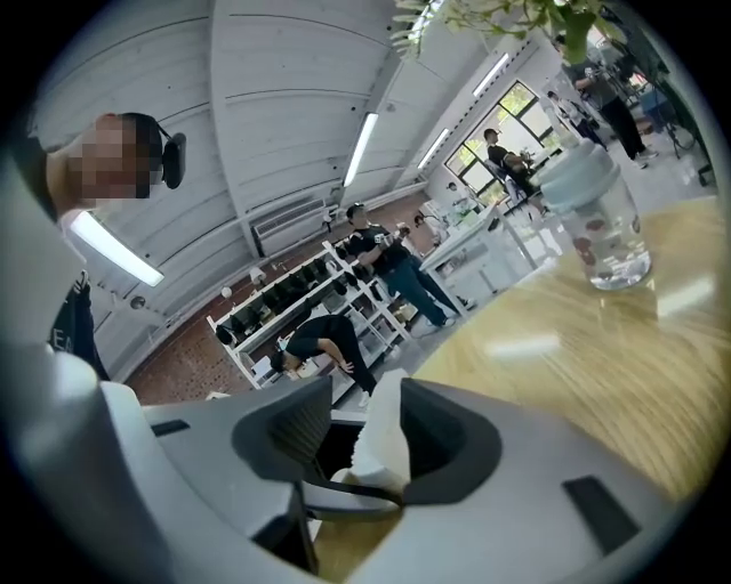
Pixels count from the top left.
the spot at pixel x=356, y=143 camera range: 1.84 m
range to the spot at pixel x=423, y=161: 3.53 m
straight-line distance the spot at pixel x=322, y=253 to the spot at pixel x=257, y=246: 1.18 m
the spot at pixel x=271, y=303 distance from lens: 2.07 m
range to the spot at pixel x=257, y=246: 2.53 m
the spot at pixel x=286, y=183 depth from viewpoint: 2.10 m
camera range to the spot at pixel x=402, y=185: 4.47 m
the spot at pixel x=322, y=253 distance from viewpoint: 2.55 m
